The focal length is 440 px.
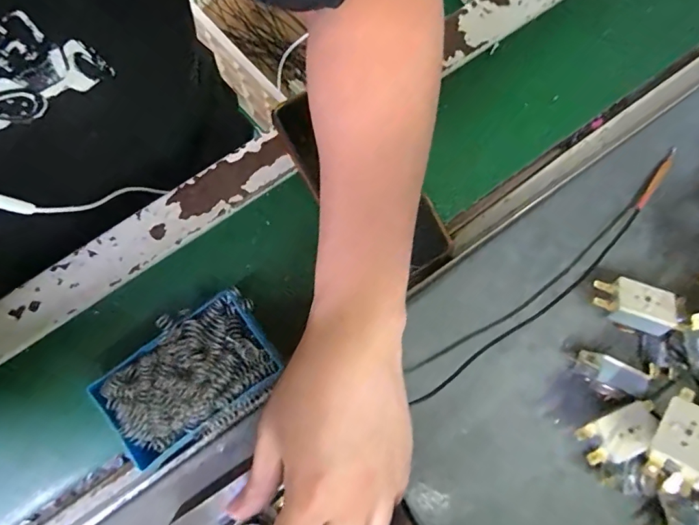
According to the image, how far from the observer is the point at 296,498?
20.9cm

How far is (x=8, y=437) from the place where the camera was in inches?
12.49

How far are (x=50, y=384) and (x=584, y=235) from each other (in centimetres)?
41.3

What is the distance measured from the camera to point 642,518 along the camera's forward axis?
314mm

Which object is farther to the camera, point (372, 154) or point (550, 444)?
point (550, 444)

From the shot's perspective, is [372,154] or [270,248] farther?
[270,248]

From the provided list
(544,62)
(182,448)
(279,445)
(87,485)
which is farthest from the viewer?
(544,62)

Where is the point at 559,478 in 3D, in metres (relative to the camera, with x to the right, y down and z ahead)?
(0.151, 0.155, 0.313)

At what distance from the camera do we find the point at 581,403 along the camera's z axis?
31.8cm

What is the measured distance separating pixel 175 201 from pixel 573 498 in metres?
0.365

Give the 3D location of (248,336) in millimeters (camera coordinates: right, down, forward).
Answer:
(-70, 51, 303)

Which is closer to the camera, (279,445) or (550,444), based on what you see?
(279,445)

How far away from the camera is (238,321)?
11.97 inches

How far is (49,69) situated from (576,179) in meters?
0.358

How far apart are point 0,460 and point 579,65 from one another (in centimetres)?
56.0

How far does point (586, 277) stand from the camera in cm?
32.5

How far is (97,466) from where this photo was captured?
0.326 meters

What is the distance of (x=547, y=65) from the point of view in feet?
1.280

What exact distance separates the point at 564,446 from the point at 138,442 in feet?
0.976

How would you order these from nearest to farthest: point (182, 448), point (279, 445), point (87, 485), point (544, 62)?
point (279, 445) → point (182, 448) → point (87, 485) → point (544, 62)

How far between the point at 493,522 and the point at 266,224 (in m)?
0.273

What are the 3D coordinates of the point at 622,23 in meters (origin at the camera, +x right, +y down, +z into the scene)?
(0.245, -0.215, 0.391)

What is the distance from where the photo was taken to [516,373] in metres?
0.315
